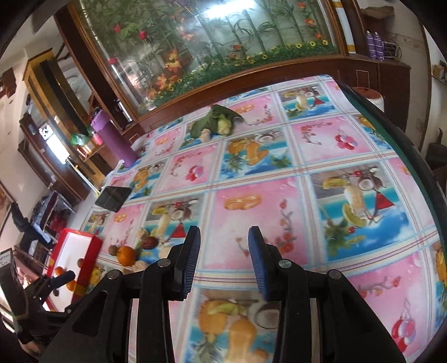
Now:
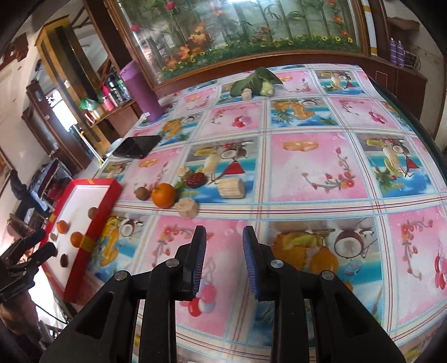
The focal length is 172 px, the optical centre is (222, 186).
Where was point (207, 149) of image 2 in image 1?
[161, 208]
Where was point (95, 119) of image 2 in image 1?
[87, 153]
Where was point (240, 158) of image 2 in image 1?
[185, 220]
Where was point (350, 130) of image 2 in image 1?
[305, 171]
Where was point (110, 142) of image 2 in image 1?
[104, 175]
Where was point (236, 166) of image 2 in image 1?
[181, 229]
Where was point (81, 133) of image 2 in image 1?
[76, 166]
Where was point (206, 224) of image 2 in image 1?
hidden
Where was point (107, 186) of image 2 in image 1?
[89, 238]
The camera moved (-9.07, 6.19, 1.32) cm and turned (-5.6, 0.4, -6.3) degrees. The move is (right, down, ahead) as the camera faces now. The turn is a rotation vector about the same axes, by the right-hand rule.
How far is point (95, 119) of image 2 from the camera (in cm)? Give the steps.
Match in image 1: (87, 153)
Lens distortion: too large to triangulate
Depth ≈ 152.0 cm
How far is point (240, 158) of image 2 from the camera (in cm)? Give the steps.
Match in image 1: (185, 220)
Lens distortion: small
With the camera's turn undone = (185, 220) rotated by (5.6, -0.4, 6.3) degrees = (182, 199)
Shift in x = 182 - 240 = -58 px
Pixels from centre = 182 - 222 = -40 px
Depth = (focal length * move right - pixels from centre * move ahead) / shift = (172 * (-9.07) - (-40) * 1.32) / (-58) = (-1560.04 - (-52.8)) / (-58) = -1507.24 / (-58) = 26.0 cm
